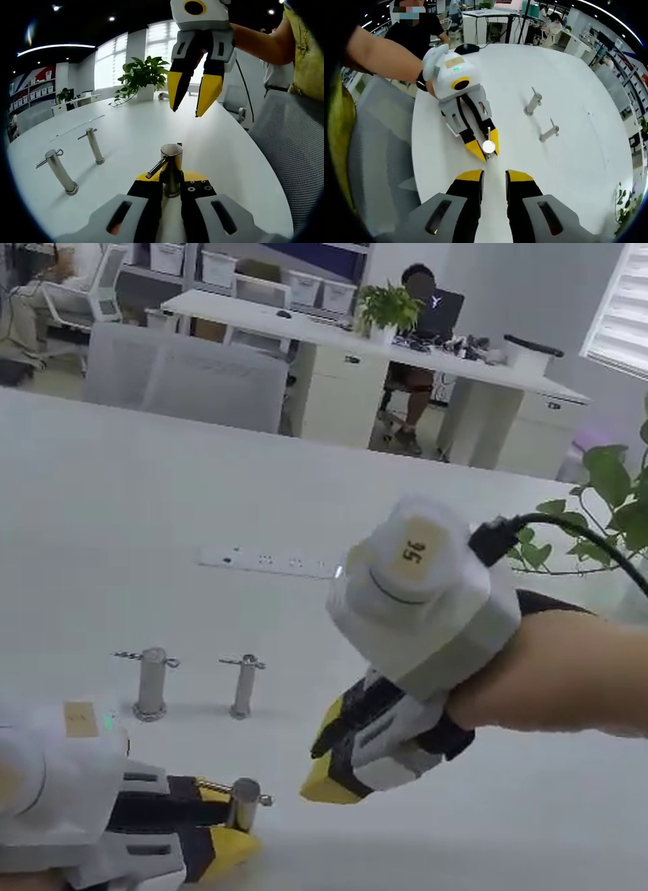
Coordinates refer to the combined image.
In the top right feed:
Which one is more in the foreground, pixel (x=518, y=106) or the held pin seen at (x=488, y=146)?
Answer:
The held pin seen at (x=488, y=146).
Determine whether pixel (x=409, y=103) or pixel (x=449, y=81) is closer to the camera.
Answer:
Pixel (x=449, y=81).
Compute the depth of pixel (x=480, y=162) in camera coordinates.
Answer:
~20.5 centimetres.
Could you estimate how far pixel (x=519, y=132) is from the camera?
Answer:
~23.9 centimetres.
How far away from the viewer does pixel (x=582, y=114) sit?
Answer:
~28.2 centimetres.
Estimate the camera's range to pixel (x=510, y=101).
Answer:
~27.5 centimetres.
